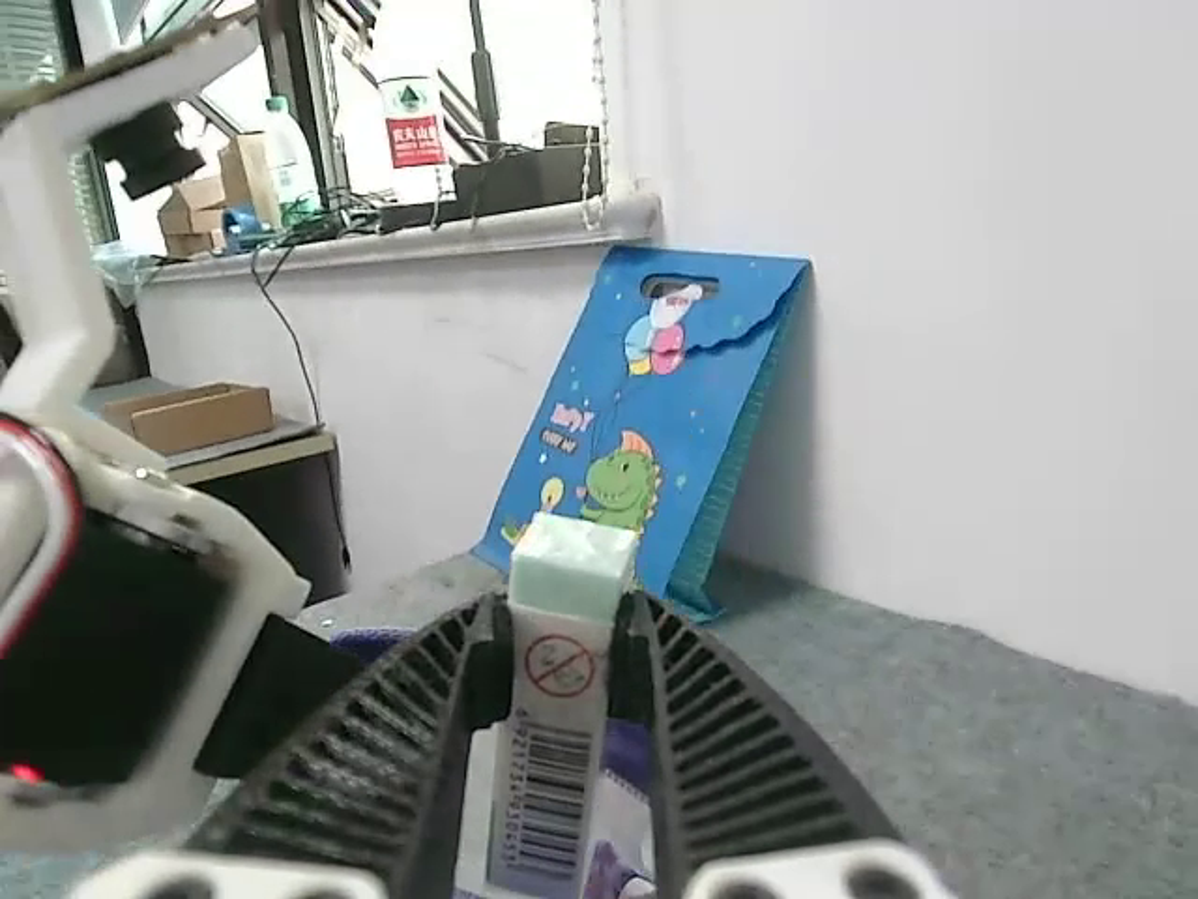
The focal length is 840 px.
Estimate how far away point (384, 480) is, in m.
1.082
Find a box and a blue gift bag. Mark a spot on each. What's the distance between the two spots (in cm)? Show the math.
Box: pixel (244, 160), depth: about 132.6 cm
Blue gift bag: pixel (642, 429), depth: about 56.2 cm
Offset in the image plane: about 74.5 cm
Depth offset = 132.6 - 56.2 = 76.4 cm
Distance = sqrt(offset in the image plane^2 + depth offset^2) = sqrt(74.5^2 + 76.4^2) = 106.7 cm
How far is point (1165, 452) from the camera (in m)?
0.398
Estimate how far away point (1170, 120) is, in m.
0.368
